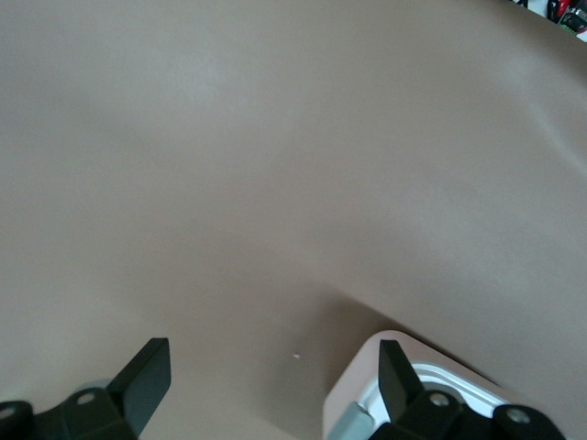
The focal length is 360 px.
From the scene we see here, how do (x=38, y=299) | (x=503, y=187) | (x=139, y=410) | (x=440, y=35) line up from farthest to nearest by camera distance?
1. (x=38, y=299)
2. (x=503, y=187)
3. (x=440, y=35)
4. (x=139, y=410)

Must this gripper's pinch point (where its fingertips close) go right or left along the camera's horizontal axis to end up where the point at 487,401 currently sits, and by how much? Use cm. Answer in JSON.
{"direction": "right", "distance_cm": 23.1}

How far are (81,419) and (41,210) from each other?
54.3 cm

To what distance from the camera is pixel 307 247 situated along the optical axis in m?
0.532

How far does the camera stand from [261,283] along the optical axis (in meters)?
0.543

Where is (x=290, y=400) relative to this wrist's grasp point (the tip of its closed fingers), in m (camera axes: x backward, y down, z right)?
(-0.414, 0.226, 0.000)

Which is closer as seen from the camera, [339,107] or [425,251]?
[339,107]

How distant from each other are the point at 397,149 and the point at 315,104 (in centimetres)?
13.3

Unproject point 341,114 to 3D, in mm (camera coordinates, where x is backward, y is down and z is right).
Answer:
(-496, -154, 63)

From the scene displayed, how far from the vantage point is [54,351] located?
22.33 inches

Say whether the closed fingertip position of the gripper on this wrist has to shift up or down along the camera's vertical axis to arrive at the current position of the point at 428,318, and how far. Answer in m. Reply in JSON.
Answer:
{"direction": "down", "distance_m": 0.085}

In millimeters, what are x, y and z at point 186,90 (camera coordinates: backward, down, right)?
(-492, -186, -153)

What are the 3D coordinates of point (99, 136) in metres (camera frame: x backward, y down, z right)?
(-0.505, -0.126, -0.281)

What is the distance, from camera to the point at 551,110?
493 mm

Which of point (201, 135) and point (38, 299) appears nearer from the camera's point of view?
point (201, 135)

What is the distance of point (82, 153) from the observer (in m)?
0.509

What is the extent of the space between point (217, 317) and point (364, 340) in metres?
0.233

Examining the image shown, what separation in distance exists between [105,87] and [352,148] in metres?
0.357

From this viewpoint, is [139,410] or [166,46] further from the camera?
[166,46]

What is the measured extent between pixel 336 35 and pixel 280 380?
523 mm

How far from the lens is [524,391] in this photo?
57.2cm

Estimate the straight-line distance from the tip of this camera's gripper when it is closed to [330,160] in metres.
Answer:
0.381

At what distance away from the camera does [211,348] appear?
0.563 meters

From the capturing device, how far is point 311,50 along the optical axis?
1.579ft

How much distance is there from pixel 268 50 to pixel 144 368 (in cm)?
45.8

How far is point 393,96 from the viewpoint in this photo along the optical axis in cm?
49.2

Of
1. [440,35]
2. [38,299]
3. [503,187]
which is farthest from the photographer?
[38,299]
